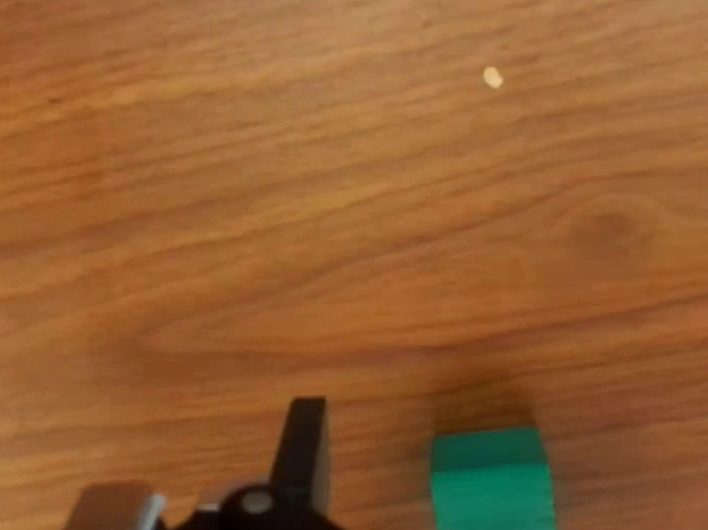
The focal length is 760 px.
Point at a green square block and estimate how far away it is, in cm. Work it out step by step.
Pixel: (497, 514)
Endpoints: (434, 510), (552, 497)
Apparent size = √((552 - 434)² + (510 - 497)²) = 119 px
True size ≈ 3.0 cm
Depth = focal length · true size / apparent size = 760 · 3.0 / 119 = 19.2 cm
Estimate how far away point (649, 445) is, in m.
0.212
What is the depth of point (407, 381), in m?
0.216
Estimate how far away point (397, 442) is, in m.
0.220
